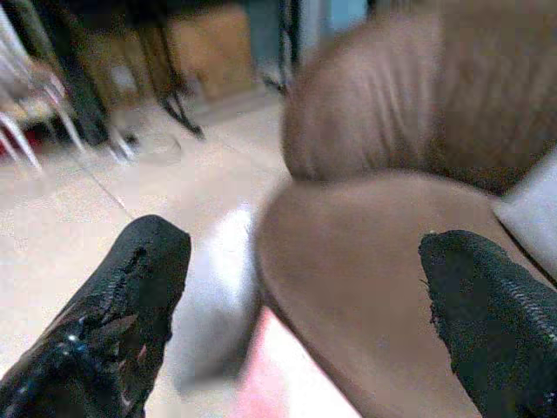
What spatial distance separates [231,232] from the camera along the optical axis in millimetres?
733

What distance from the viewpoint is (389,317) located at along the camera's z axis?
1.694 ft

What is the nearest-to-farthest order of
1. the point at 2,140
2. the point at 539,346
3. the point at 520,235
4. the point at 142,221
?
the point at 539,346 < the point at 142,221 < the point at 520,235 < the point at 2,140

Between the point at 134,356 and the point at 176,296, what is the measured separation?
0.021m

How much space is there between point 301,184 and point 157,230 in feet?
2.356

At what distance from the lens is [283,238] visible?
671 mm

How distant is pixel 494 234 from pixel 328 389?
1.329 feet

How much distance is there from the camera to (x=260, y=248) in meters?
0.681

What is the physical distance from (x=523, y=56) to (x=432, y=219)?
1.140ft

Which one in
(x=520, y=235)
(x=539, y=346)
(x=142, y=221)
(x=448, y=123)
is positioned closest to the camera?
(x=539, y=346)

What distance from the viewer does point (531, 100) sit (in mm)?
663

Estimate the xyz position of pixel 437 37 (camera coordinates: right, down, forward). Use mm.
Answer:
(320, -343, 716)

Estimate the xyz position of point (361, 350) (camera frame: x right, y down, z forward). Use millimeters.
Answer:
(115, 203, 497)

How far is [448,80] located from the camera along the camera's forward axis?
72.2 cm

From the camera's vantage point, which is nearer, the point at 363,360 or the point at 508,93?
the point at 363,360

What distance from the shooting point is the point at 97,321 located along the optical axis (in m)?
0.060

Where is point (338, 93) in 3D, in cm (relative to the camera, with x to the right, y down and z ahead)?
(11.7, -22.4, 70.5)

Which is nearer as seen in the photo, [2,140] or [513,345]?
[513,345]

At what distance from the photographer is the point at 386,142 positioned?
2.575 feet

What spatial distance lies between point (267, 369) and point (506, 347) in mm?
524

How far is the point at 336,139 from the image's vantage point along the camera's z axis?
73.7cm

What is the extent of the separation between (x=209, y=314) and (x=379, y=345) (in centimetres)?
32.0
